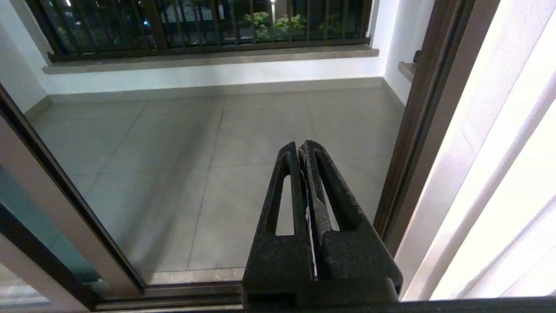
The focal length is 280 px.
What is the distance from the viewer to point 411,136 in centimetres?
47.1

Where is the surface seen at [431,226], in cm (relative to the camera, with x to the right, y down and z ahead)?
(25.7, 11.2, 45.6)

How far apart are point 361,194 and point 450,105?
994 millimetres

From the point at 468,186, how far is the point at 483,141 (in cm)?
6.8

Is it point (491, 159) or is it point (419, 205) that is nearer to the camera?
point (491, 159)

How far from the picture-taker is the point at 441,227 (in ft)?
1.41

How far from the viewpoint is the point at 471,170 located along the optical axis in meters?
0.36

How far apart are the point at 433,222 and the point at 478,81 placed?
0.749 feet

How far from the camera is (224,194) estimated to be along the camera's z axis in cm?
134.8

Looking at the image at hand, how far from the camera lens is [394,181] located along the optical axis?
547 millimetres

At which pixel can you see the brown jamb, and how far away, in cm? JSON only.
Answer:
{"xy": [417, 130], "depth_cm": 45.3}

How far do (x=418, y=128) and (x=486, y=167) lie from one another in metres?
0.12

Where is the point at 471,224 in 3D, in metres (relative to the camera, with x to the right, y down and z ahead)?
(0.287, 0.096, 0.402)

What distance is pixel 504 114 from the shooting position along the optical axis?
31.6 cm

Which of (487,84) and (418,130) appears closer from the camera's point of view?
(487,84)

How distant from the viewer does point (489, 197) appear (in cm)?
36.5

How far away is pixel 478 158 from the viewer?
353 millimetres
